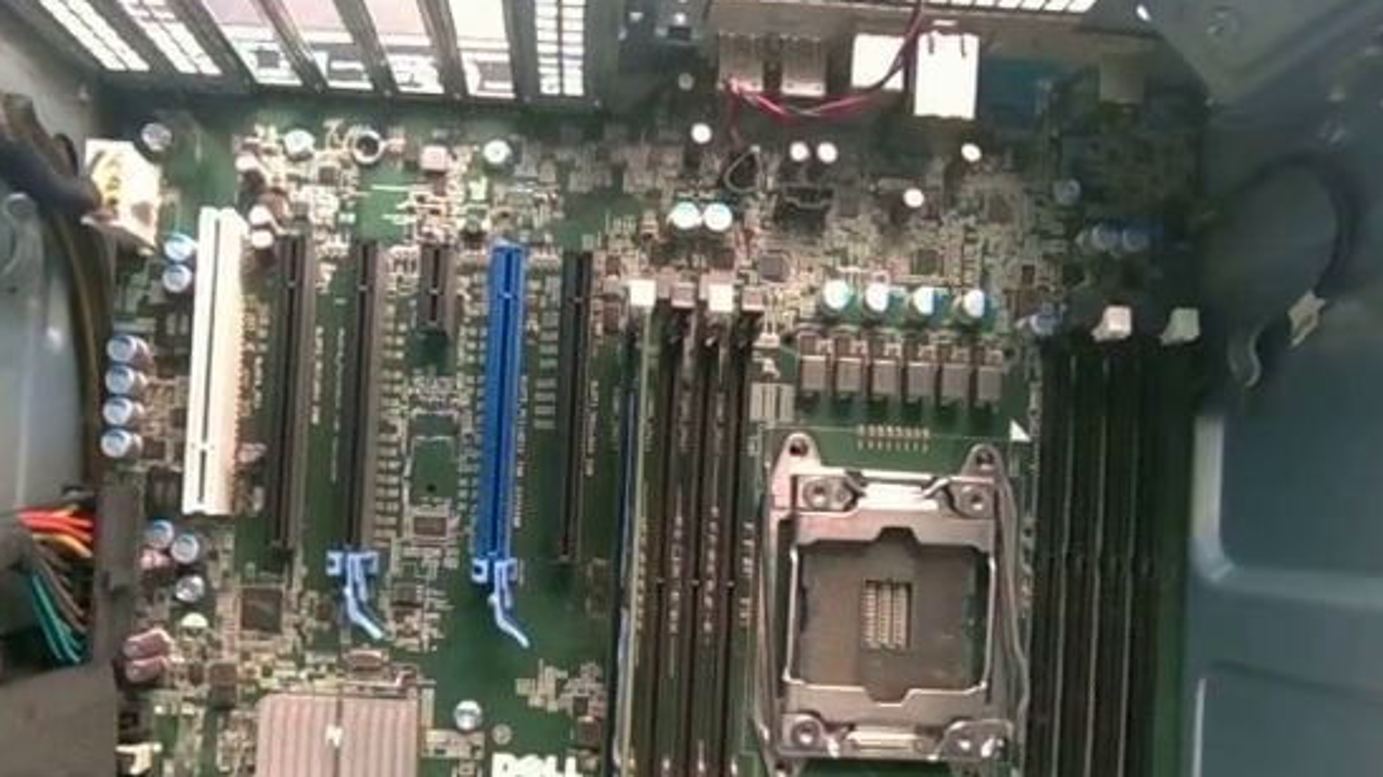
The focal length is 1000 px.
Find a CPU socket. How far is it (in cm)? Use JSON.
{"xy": [876, 591], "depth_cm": 29.3}
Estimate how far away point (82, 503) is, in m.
0.267
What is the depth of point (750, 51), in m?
0.280
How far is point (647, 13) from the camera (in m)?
0.271
